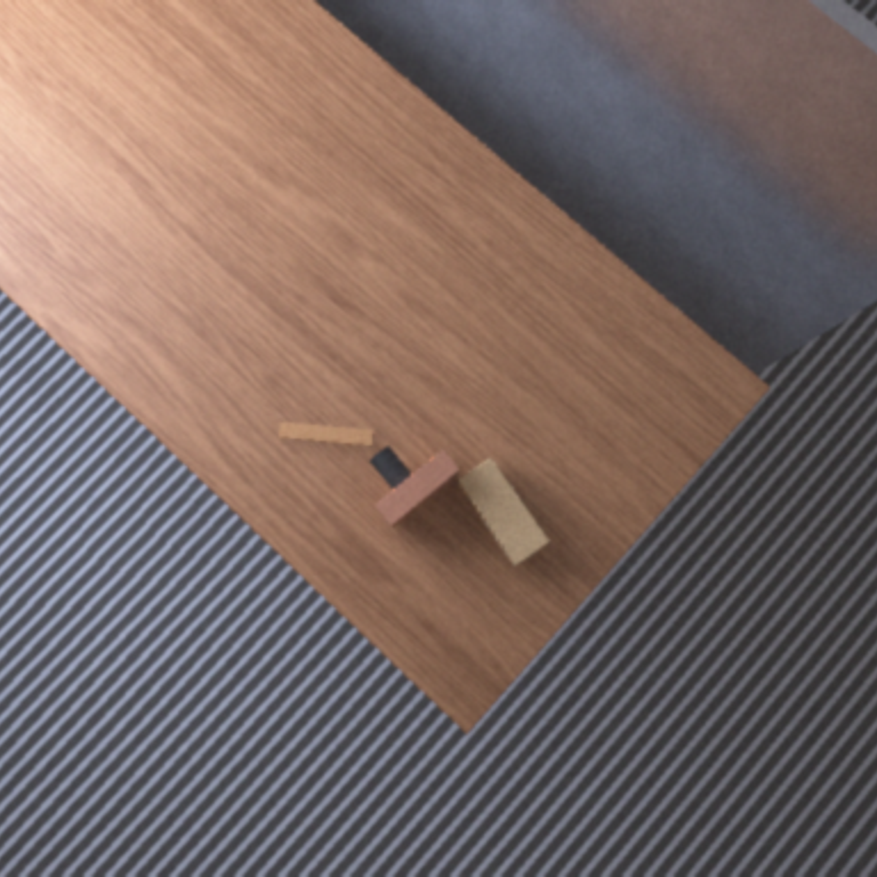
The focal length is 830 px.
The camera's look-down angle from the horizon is 81°.
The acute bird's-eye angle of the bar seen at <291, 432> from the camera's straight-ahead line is 89°.
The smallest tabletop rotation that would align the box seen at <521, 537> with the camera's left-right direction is 56°.
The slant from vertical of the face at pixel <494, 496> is 90°.
